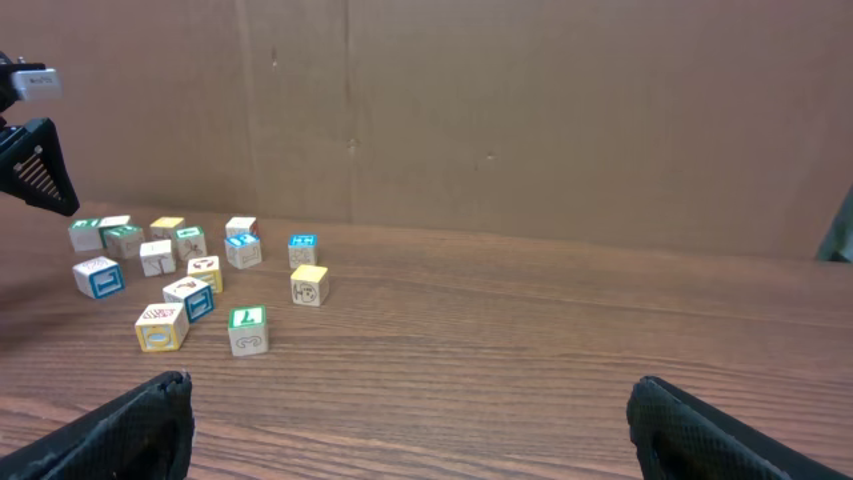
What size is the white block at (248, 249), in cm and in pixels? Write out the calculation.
True size: about 4.0 cm
Endpoints: (226, 253), (261, 248)
Size in pixels = sqrt((261 - 226)^2 + (253 - 248)^2) = 35 px
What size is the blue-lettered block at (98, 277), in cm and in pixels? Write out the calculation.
True size: about 4.0 cm
Endpoints: (92, 259), (105, 295)
Size in pixels = sqrt((105 - 92)^2 + (295 - 259)^2) = 38 px
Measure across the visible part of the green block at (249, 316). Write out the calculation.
True size: about 2.9 cm
Endpoints: (230, 318), (264, 315)
Size in pixels = sqrt((264 - 230)^2 + (318 - 315)^2) = 34 px
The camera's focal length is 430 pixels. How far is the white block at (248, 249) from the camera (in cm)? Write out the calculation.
Distance = focal length * true size / size in pixels = 430 * 4.0 / 35 = 49.1 cm
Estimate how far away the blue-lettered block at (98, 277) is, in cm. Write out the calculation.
Distance = focal length * true size / size in pixels = 430 * 4.0 / 38 = 45.3 cm
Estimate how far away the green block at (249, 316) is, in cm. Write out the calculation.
Distance = focal length * true size / size in pixels = 430 * 2.9 / 34 = 36.7 cm
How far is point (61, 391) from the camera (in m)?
0.333
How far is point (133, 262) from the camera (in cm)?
51.5
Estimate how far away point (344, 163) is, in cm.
61.4
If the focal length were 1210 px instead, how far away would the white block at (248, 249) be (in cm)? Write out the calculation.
Distance = focal length * true size / size in pixels = 1210 * 4.0 / 35 = 138.3 cm
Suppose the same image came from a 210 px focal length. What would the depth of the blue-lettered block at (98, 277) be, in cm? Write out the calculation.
Distance = focal length * true size / size in pixels = 210 * 4.0 / 38 = 22.1 cm
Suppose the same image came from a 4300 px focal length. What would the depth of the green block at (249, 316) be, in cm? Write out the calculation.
Distance = focal length * true size / size in pixels = 4300 * 2.9 / 34 = 366.8 cm
